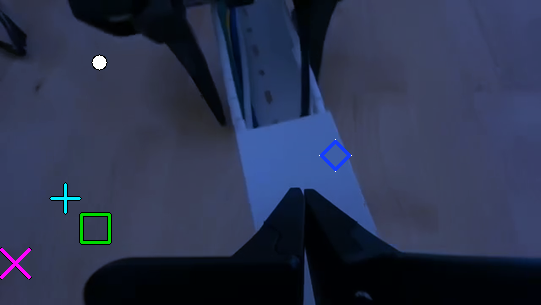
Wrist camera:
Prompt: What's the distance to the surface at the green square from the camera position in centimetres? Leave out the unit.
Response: 17.8

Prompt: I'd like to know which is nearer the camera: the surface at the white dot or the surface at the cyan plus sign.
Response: surface at the cyan plus sign

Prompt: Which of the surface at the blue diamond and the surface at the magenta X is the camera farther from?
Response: surface at the magenta X

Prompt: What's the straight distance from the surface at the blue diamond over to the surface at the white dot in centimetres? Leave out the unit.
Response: 23.4

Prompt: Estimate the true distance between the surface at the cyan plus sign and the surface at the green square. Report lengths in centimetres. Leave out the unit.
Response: 3.5

